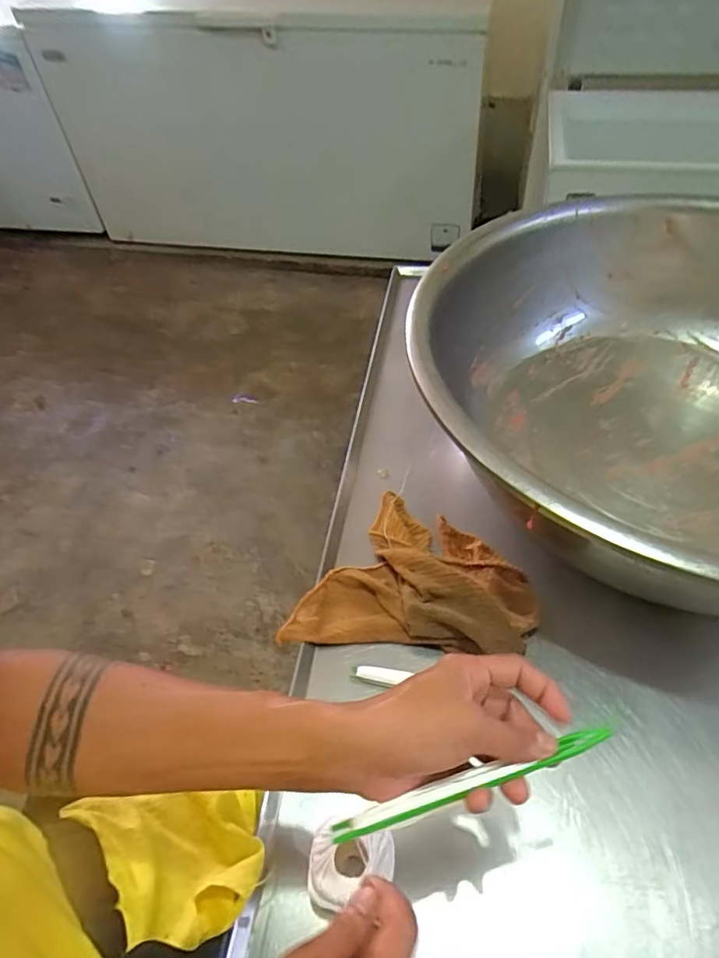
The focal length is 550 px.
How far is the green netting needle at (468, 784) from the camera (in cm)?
33.5
